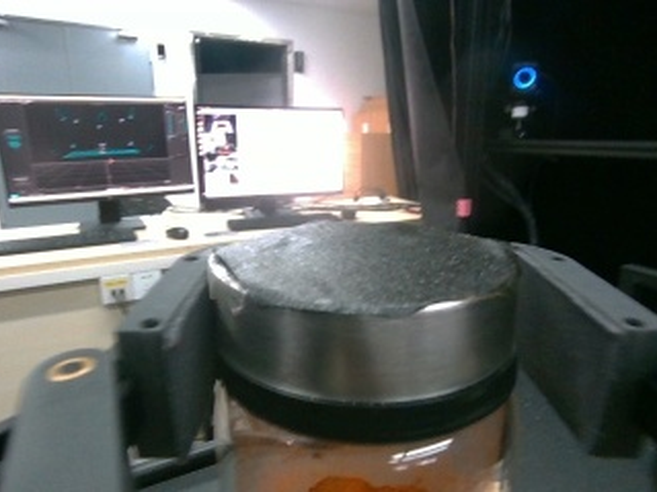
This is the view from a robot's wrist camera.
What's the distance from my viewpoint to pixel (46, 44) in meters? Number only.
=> 2.70
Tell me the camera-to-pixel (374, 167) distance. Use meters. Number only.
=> 2.11
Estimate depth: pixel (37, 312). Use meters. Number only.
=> 1.21
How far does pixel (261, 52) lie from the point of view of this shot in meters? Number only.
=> 3.34
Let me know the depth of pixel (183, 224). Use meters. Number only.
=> 1.67
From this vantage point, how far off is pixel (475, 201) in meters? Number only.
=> 1.46
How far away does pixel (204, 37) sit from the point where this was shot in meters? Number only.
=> 3.16
